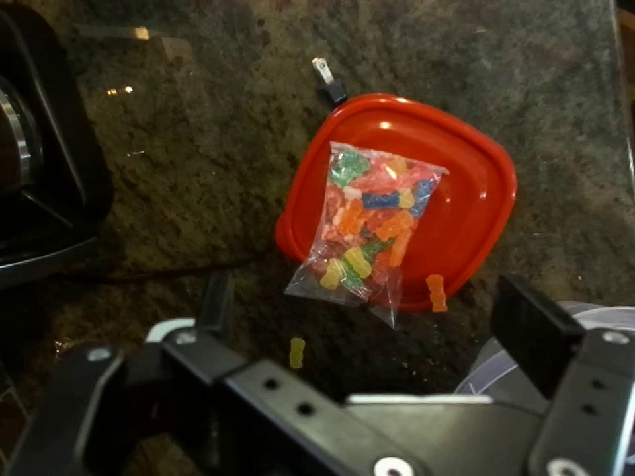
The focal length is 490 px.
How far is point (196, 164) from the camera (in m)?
0.420
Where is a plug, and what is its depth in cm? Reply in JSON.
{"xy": [330, 80], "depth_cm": 34.8}
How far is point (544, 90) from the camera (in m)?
0.334
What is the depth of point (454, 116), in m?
0.354
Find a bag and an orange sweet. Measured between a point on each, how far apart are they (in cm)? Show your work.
Bag: pixel (372, 218), depth ≈ 35.8 cm
Orange sweet: pixel (436, 293), depth ≈ 38.2 cm
Gap in the image plane ≈ 8.0 cm
Depth gap = 38.2 - 35.8 = 2.4 cm
Total distance = √(gap in the image plane² + depth gap²) = √(8.0² + 2.4²) = 8.4 cm
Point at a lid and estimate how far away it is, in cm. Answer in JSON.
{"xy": [464, 212], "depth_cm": 36.5}
